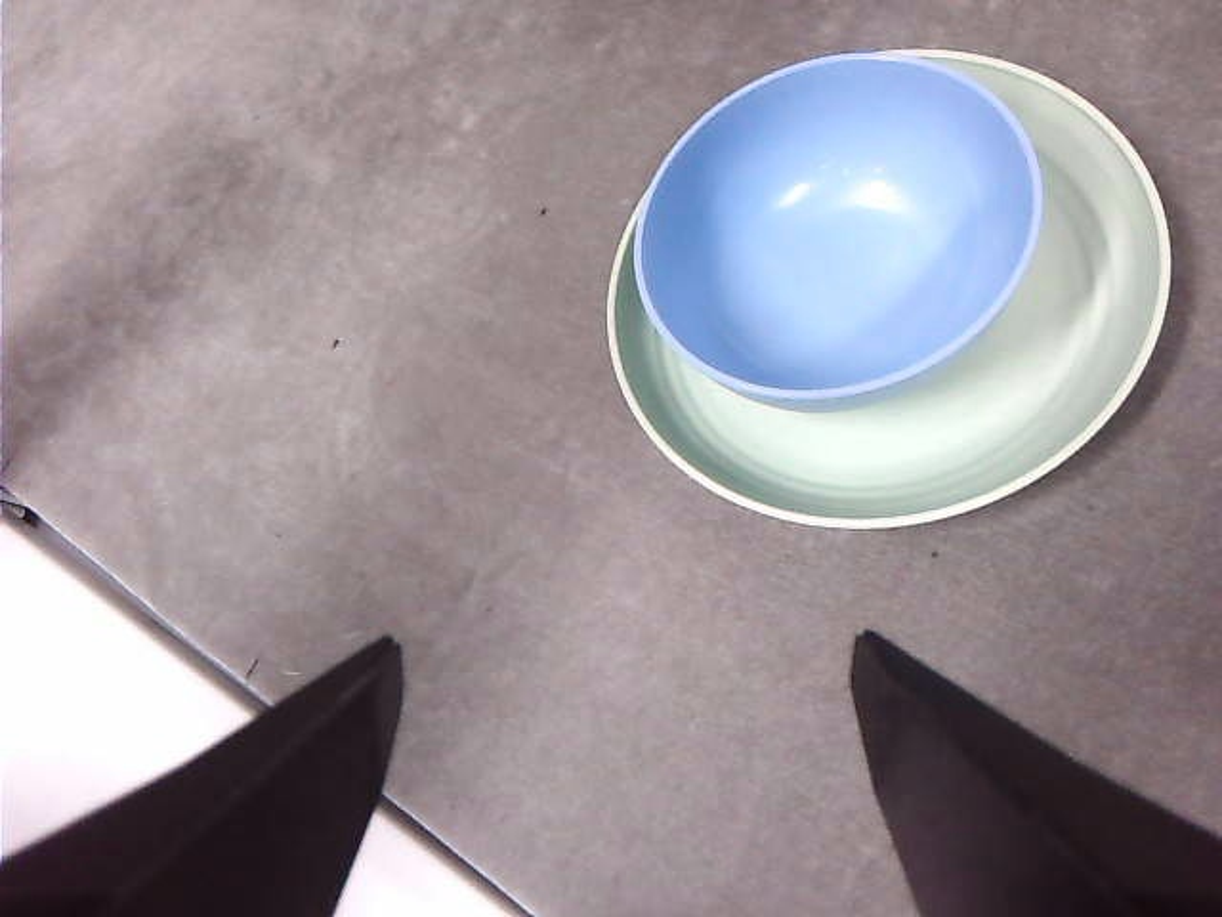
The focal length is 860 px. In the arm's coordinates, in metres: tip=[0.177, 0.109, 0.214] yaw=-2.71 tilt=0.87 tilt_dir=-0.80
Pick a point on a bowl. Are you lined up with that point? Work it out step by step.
Bowl: at (841, 218)
Where the gripper would land if lowered vertically: (837, 776)
Offset right in the picture ≈ 0.024 m
Offset up in the picture ≈ 0.218 m
Picture right, in the arm's axes = (cos(yaw), sin(yaw)) = (cos(-2.71), sin(-2.71)) = (-0.908, -0.418)
Picture up, in the arm's axes = (-sin(yaw), cos(yaw)) = (0.418, -0.908)
Move = offset right × picture right + offset up × picture up = 0.024 × (-0.908, -0.418) + 0.218 × (0.418, -0.908) = (0.069, -0.208) m
New position = tip + move = (0.177, 0.109) + (0.069, -0.208) = (0.246, -0.099) m
Length of the move = √(0.069² + (-0.208)²) = 0.219 m
Lined up (within 0.02 m)? 0.219 ≥ 0.02, so no
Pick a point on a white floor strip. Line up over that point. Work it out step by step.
White floor strip: at (115, 690)
Where the gripper would land if lowered vertically: (837, 776)
Offset right in the picture ≈ -0.319 m
Offset up in the picture ≈ 0.043 m
Picture right, in the arm's axes = (cos(yaw), sin(yaw)) = (cos(-2.71), sin(-2.71)) = (-0.908, -0.418)
Picture up, in the arm's axes = (-sin(yaw), cos(yaw)) = (0.418, -0.908)
Move = offset right × picture right + offset up × picture up = -0.319 × (-0.908, -0.418) + 0.043 × (0.418, -0.908) = (0.308, 0.094) m
New position = tip + move = (0.177, 0.109) + (0.308, 0.094) = (0.485, 0.203) m
Length of the move = √(0.308² + 0.094²) = 0.322 m
Lined up before moving (within 0.02 m)? 0.322 ≥ 0.02, so no
